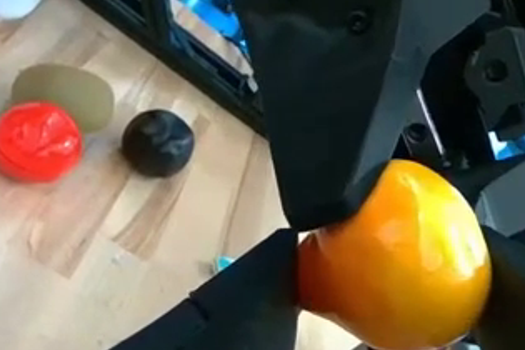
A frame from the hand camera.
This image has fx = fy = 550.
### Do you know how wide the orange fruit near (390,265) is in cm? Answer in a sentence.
Edge to edge, the orange fruit near (390,265) spans 2.7 cm.

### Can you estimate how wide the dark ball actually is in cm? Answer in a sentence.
The physical width of the dark ball comes out to 5.7 cm.

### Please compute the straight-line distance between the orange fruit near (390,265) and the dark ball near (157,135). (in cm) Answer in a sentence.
The distance separating the orange fruit near (390,265) and the dark ball near (157,135) is roughly 39.9 cm.

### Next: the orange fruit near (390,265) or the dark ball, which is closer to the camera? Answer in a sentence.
Of the orange fruit near (390,265) and the dark ball, the camera is closer to the orange fruit.

